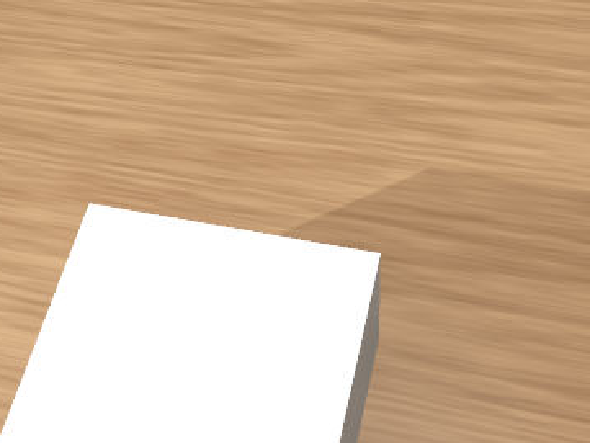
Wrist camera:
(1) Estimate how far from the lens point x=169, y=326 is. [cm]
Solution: 15.1
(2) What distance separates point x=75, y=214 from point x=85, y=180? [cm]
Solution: 1.1
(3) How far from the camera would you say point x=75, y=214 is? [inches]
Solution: 8.6
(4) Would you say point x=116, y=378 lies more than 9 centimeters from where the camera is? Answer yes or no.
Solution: Yes
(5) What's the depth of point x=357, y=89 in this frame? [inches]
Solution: 9.1
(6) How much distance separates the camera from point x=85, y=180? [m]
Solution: 0.224
